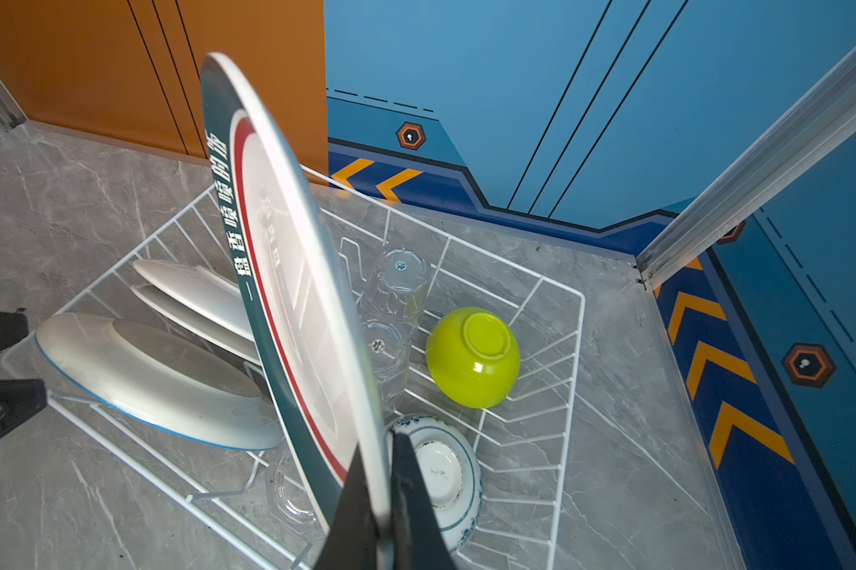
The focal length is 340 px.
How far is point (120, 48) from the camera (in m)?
0.514
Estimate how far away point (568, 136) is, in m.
0.483
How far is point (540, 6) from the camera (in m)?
0.382
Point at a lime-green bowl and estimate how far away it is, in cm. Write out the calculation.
Position in the image: (471, 344)
Endpoints: (447, 396), (499, 318)
Size in pixels = √((499 - 447)² + (396 - 318)²) = 94 px
Real size ≈ 9.8 cm
Depth = focal length · real size / size in pixels = 340 · 9.8 / 94 = 35.4 cm
